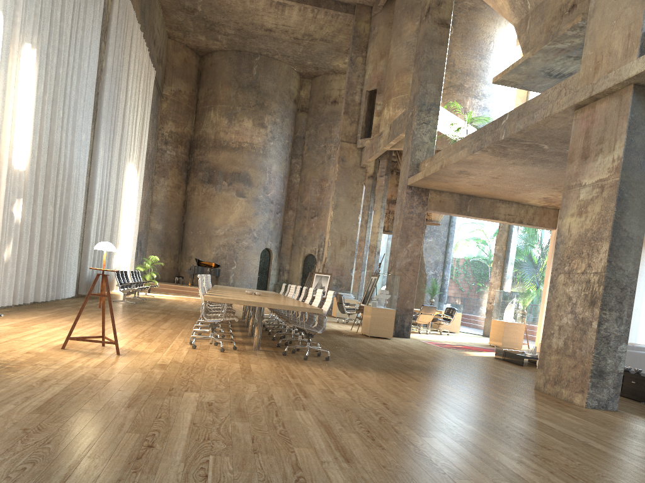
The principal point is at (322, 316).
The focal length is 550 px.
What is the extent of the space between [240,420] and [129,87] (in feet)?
53.3

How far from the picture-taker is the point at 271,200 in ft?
89.3

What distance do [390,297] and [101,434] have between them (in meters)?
51.3

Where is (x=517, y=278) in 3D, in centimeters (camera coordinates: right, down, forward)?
(1322, -258, 3753)

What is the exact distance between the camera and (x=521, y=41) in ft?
41.9

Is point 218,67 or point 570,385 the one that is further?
point 218,67

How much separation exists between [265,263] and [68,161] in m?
16.0

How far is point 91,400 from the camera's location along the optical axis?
4.20 m

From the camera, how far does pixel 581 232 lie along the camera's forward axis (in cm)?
709

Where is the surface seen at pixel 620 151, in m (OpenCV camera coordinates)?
(3.52, -1.94, 6.53)

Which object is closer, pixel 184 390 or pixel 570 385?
pixel 184 390

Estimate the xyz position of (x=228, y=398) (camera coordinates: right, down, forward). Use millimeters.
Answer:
(-818, 720, 4840)

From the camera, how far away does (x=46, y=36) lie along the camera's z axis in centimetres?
982

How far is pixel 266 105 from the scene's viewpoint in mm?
26401

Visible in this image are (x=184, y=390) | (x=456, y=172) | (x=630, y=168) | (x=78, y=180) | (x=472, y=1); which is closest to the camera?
(x=184, y=390)

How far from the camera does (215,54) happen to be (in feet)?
86.5

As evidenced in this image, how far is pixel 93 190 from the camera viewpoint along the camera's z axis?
14527 millimetres

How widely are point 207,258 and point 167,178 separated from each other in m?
4.24

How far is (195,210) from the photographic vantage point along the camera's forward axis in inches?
1058

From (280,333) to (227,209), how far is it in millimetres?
17683

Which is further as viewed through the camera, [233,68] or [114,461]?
[233,68]

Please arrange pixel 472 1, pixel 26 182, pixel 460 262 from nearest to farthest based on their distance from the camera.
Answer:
pixel 26 182 < pixel 472 1 < pixel 460 262

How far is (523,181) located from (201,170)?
18396 millimetres
